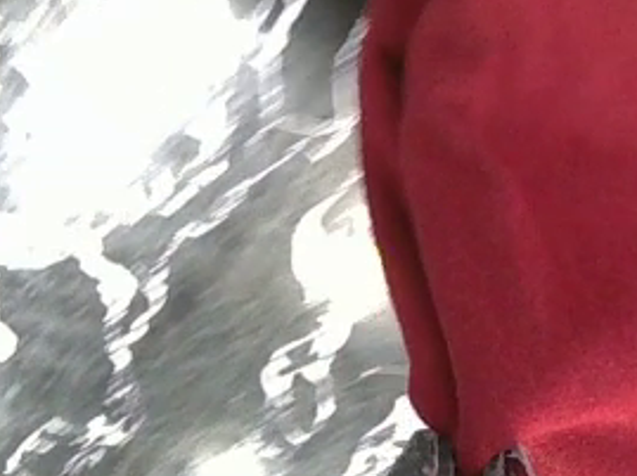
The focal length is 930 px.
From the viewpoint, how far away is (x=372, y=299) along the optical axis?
0.276 metres

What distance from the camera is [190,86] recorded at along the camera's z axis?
0.228 meters

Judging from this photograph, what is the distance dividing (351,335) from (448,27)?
0.349 feet

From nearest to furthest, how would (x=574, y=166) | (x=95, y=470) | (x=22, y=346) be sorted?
(x=574, y=166)
(x=22, y=346)
(x=95, y=470)

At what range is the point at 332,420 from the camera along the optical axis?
0.984ft

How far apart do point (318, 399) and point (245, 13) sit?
12.5cm

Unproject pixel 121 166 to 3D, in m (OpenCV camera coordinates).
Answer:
(-0.046, -0.016, 0.236)

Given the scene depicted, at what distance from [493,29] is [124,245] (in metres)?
0.107

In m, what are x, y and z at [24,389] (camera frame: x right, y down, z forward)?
(-0.078, 0.042, 0.265)

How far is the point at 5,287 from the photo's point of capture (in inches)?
9.71

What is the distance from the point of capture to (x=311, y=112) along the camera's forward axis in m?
0.239

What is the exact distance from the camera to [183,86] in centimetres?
22.8

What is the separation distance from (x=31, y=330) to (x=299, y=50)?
0.101 meters

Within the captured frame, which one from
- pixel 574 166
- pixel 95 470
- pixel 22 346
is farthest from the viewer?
pixel 95 470

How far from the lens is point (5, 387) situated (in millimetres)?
263

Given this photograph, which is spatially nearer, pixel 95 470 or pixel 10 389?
pixel 10 389

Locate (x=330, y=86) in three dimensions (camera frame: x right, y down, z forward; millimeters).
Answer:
(4, -37, 236)

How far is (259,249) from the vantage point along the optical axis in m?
0.258

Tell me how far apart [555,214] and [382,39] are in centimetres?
6.1

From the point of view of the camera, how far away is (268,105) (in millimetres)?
235

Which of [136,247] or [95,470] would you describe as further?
[95,470]

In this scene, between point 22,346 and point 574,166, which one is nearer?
point 574,166

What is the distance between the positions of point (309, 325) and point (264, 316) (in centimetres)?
1.5
